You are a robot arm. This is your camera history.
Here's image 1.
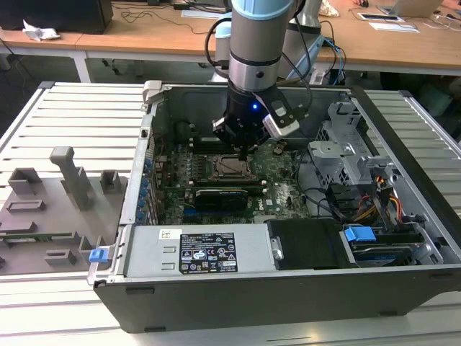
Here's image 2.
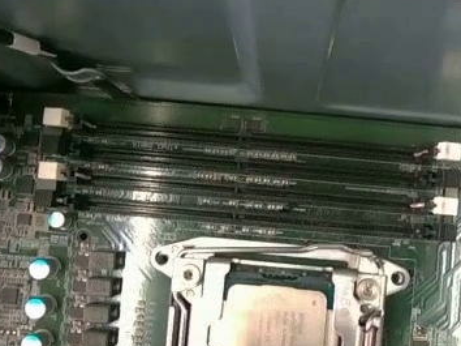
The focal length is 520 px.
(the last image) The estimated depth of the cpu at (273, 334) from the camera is 19.2 centimeters.
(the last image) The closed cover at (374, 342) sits 18.9 centimeters from the camera.
